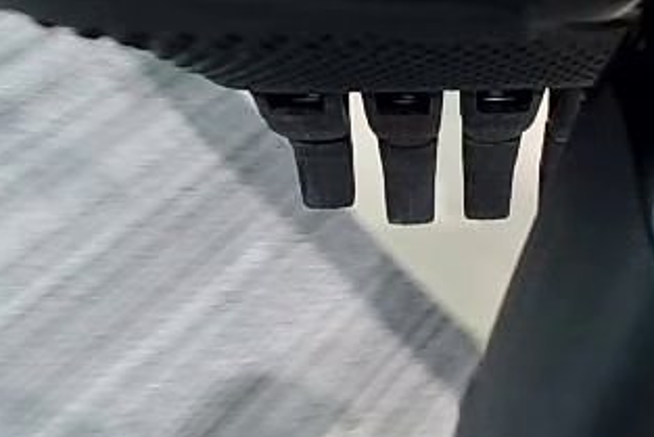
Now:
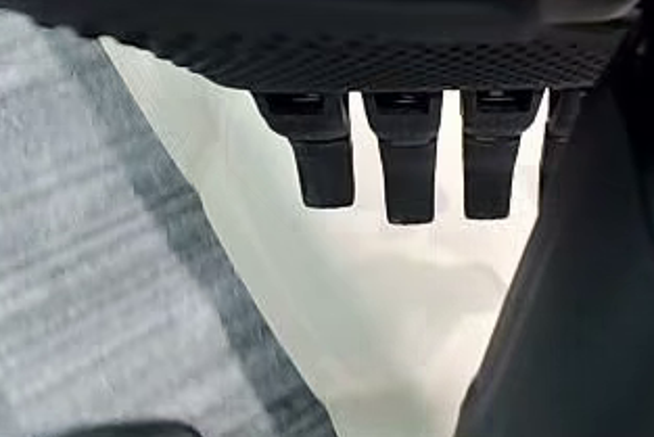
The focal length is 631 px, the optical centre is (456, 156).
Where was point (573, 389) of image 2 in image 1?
on the gripper
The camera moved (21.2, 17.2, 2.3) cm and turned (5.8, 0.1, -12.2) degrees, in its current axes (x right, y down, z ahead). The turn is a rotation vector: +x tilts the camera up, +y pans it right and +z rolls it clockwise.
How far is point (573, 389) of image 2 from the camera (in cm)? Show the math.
Same point in image 1: it moves with the camera, so can't triangulate
Depth by eye ~ 7.7 cm
